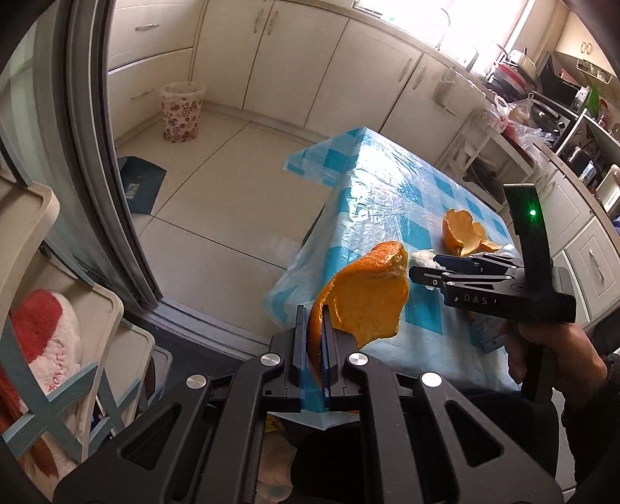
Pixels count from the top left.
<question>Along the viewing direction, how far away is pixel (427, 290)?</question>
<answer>about 9.7 in</answer>
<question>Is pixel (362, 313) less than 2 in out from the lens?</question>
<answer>no</answer>
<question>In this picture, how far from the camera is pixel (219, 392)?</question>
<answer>about 2.6 in</answer>
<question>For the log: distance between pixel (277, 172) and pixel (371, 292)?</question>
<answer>about 37.3 in</answer>
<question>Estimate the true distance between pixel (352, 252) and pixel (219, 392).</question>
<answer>about 7.6 in</answer>
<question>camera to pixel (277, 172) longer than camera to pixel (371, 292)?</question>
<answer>yes</answer>
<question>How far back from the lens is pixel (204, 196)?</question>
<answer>about 30.9 in</answer>
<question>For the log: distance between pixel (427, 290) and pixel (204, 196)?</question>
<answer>about 30.7 in</answer>
